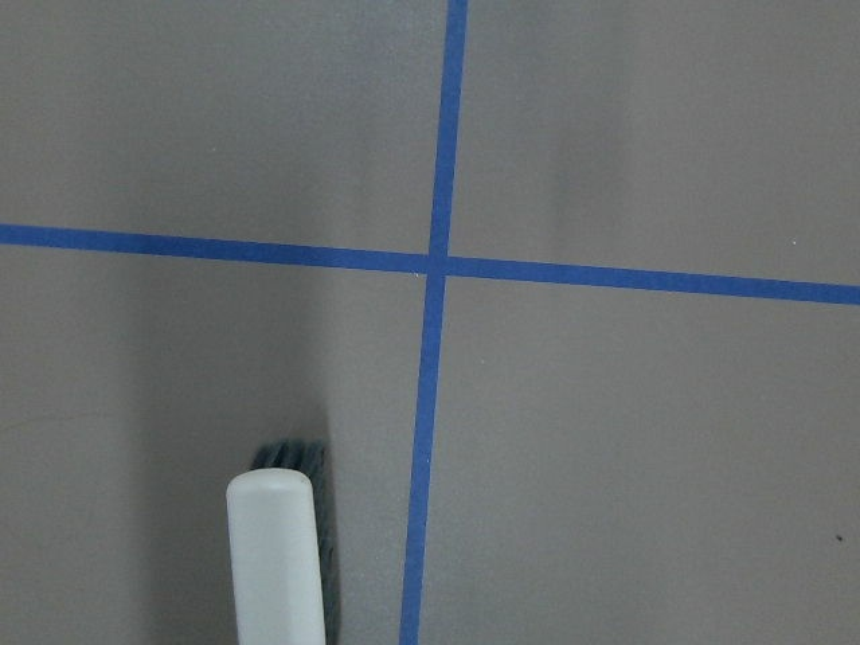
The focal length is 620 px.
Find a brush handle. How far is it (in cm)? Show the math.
Pixel: (270, 500)
Opposite edges: (231, 562), (318, 554)
Size in pixels = √((318 - 231)² + (562 - 554)²) = 87 px
Physical size ≈ 3.8 cm
Distance = focal length · physical size / size in pixels = 620 · 3.8 / 87 = 27.1 cm
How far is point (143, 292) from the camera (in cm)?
31.8
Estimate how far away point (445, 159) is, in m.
0.320
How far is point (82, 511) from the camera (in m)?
0.324
